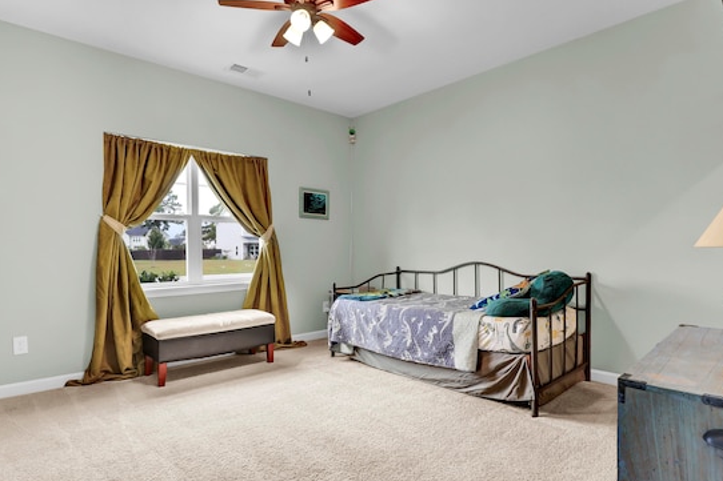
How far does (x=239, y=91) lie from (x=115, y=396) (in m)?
2.98

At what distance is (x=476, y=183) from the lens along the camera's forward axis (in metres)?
3.95

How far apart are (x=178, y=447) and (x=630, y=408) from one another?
205cm

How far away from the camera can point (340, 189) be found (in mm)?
5021

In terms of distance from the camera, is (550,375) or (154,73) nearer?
(550,375)

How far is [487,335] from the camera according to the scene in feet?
9.17

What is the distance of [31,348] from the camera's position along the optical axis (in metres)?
2.86

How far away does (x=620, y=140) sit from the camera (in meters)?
3.13

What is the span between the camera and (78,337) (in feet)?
10.1

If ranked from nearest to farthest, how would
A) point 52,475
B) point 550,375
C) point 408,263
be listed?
1. point 52,475
2. point 550,375
3. point 408,263

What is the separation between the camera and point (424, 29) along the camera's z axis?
10.2 ft

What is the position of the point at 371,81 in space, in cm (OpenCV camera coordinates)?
(9, -153, 404)

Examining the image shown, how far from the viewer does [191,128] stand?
12.4 feet

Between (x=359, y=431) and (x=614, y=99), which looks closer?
(x=359, y=431)

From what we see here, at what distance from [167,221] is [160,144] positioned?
2.32ft

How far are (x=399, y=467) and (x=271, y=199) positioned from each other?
10.0ft

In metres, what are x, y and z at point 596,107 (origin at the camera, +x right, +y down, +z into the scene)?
(1.77, -1.00, 3.25)

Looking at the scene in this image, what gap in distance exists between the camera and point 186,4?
2.69 metres

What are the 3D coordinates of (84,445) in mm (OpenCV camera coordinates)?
(-1477, 1095, 2073)

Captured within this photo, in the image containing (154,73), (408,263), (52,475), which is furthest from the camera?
(408,263)

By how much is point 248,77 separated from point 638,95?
3.18m

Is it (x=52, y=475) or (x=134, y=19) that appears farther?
(x=134, y=19)

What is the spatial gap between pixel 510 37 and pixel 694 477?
3168mm
